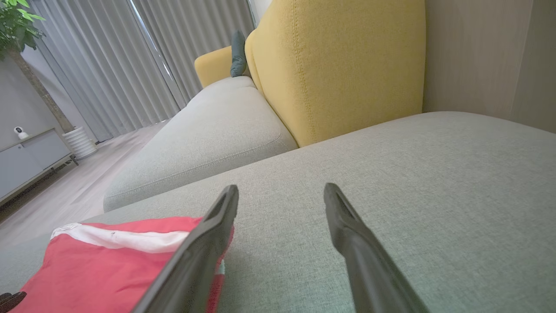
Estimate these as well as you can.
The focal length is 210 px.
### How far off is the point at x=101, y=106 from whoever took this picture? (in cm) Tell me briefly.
The z-distance from the camera to the point at x=101, y=106 is 319.8 cm.

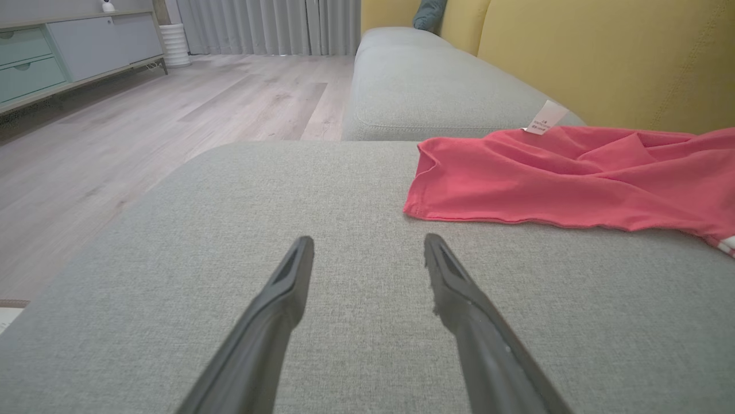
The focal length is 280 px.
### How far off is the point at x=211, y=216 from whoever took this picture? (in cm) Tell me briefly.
The z-distance from the camera to the point at x=211, y=216 is 27.2 cm.

